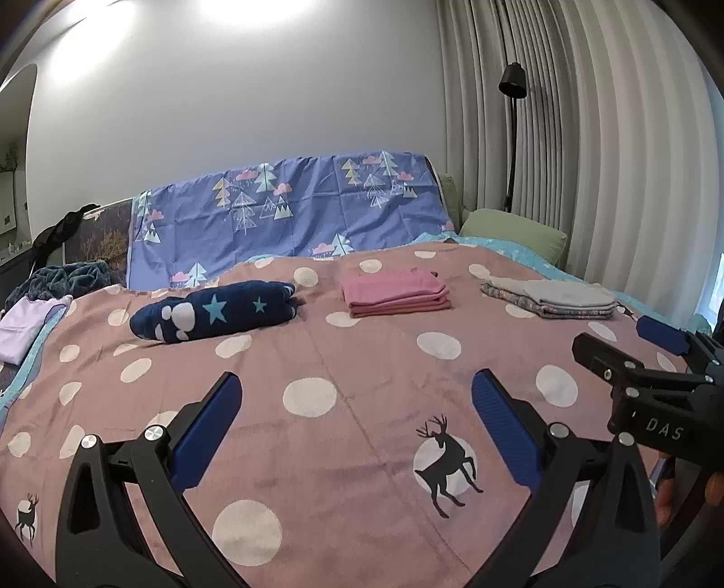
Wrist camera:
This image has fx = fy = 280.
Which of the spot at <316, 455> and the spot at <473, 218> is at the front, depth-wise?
the spot at <316, 455>
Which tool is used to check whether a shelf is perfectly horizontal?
A spirit level
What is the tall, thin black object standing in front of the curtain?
A floor lamp
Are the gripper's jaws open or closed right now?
The gripper is open, with a wide gap between its jaws.
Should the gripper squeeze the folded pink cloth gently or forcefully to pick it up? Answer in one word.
Gently
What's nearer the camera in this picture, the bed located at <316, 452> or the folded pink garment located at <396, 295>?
the bed
